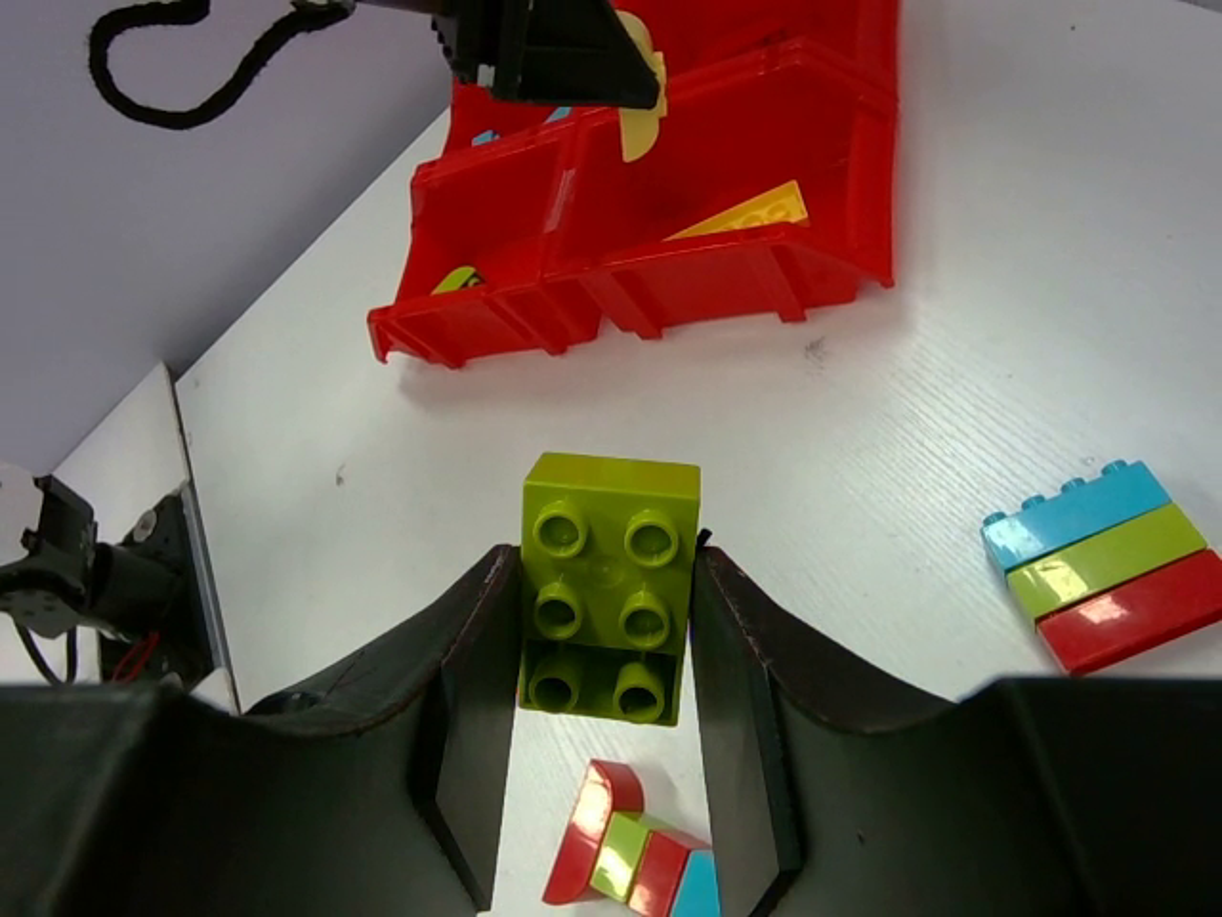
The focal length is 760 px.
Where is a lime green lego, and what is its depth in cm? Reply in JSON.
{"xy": [1159, 535], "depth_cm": 27.0}
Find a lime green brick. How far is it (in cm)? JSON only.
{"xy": [621, 851], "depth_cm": 32.0}
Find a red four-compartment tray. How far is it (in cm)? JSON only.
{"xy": [783, 94], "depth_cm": 40.7}
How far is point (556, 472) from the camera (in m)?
0.137
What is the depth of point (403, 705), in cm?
7.0
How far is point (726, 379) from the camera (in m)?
0.429
